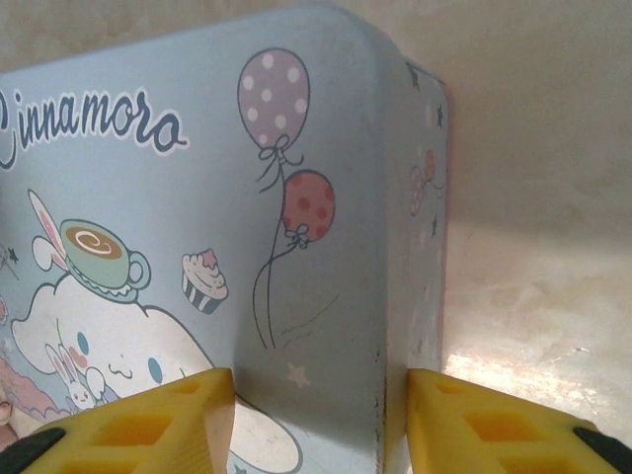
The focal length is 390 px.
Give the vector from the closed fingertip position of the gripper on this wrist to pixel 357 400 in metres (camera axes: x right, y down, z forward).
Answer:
(0.008, -0.004, -0.016)

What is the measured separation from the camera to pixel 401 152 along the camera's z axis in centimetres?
7.2

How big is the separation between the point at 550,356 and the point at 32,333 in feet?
0.60

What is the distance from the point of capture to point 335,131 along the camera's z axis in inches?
2.55

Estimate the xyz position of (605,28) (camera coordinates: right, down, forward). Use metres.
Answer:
(0.076, -0.056, 0.101)

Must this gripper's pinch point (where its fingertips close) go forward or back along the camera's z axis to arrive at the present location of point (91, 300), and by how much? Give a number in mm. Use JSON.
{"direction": "forward", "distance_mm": 21}

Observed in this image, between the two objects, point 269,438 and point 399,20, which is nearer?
point 269,438

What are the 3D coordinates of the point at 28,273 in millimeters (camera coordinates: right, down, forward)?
(-97, 11, 130)

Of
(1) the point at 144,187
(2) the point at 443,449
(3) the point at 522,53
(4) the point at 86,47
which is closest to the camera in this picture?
(2) the point at 443,449

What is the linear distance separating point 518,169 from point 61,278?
146mm

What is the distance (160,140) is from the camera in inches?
3.29

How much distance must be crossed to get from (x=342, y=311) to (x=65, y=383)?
121mm

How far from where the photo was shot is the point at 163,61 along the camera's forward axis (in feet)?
0.26

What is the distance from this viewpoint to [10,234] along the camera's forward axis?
0.13 metres

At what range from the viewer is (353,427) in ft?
0.26

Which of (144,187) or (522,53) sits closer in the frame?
(144,187)

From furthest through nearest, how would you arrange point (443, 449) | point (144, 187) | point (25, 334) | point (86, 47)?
point (86, 47)
point (25, 334)
point (144, 187)
point (443, 449)

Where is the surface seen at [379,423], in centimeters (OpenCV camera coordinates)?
(1.3, 3.6, 7.7)

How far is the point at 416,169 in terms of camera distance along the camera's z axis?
84 mm

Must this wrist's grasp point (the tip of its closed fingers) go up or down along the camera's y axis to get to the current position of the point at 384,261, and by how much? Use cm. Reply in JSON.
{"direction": "up", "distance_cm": 3.2}

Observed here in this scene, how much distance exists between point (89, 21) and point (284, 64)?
0.604 ft

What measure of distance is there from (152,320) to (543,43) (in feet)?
0.43

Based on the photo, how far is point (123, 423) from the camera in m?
0.07

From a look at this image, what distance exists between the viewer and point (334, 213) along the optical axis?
0.226 ft

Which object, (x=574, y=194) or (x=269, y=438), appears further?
(x=574, y=194)

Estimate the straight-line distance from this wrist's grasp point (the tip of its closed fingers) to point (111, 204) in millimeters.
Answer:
69

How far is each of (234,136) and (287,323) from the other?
3.9 cm
